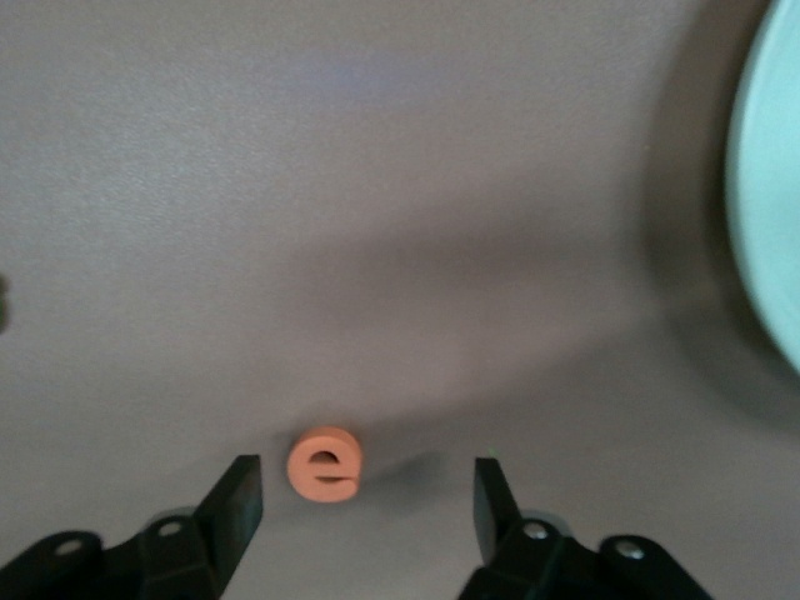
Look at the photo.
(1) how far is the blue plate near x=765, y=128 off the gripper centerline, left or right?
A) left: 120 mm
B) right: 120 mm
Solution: B
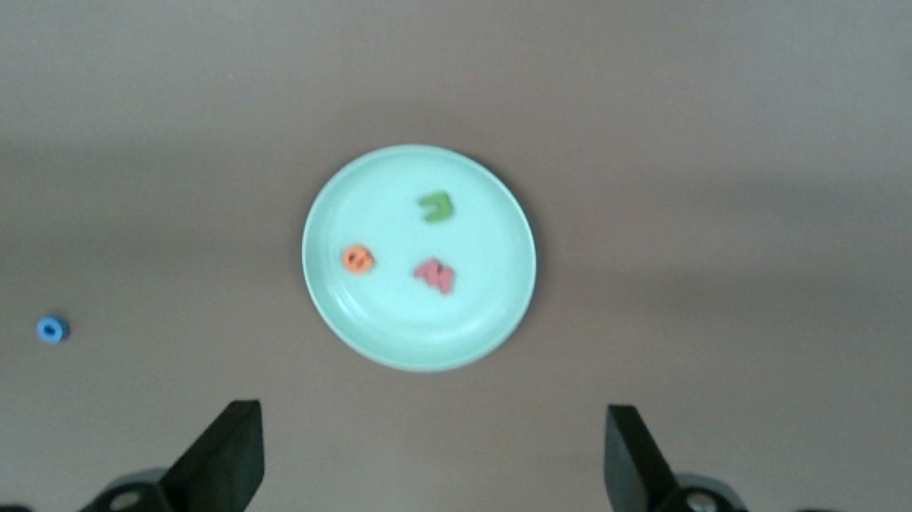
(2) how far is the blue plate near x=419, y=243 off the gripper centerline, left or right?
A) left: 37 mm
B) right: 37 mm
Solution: A
